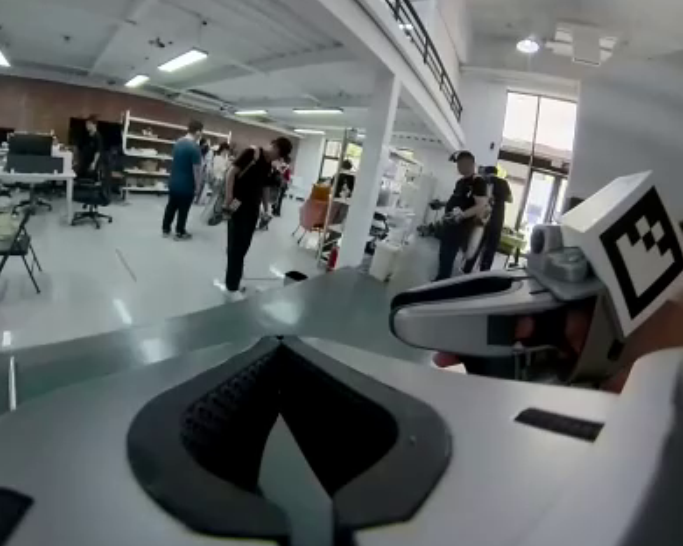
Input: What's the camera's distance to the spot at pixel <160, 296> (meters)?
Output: 2.115
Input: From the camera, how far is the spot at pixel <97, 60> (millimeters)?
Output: 2198
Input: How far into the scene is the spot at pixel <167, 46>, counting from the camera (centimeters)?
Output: 228.1
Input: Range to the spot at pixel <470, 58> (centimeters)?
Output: 551.6
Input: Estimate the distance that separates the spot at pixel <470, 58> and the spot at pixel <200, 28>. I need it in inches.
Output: 271.5
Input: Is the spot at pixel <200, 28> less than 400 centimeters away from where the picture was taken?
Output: Yes
